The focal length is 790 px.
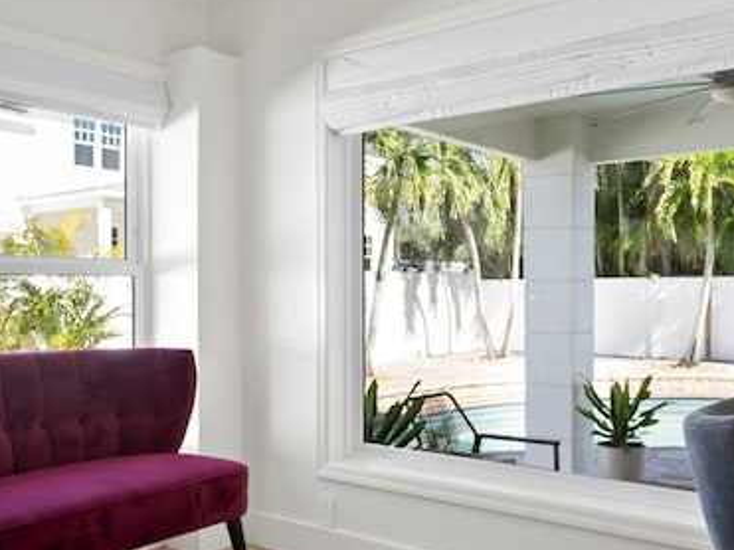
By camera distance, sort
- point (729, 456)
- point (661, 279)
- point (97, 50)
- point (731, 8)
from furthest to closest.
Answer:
1. point (97, 50)
2. point (661, 279)
3. point (731, 8)
4. point (729, 456)

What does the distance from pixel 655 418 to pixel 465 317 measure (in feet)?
2.72

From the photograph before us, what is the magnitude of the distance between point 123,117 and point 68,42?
0.36 metres

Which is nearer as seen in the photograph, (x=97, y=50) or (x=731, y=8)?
(x=731, y=8)

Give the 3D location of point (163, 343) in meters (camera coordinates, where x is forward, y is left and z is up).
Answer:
(3.50, 0.90, -0.30)

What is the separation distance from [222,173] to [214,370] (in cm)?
87

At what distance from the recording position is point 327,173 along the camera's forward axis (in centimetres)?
327

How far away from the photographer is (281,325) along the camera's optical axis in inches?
135

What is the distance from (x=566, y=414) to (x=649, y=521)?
54cm

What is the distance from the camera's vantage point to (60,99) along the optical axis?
10.3 feet

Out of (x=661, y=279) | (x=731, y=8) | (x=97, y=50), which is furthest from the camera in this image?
(x=97, y=50)

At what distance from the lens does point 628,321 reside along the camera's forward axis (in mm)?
2736

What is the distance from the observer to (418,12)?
118 inches

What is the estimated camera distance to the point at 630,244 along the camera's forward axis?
8.94ft

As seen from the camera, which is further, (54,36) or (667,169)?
(54,36)

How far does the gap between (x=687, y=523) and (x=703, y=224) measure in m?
0.96

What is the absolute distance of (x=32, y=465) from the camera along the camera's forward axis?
2820 mm

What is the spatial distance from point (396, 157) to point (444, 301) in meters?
0.65

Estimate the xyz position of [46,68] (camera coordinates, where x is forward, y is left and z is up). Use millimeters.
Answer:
(3064, 1240, 800)

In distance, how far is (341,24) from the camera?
323cm

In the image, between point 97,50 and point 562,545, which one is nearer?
point 562,545

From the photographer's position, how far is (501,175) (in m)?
3.06

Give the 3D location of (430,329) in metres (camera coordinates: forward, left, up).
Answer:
(3.29, -0.27, -0.23)
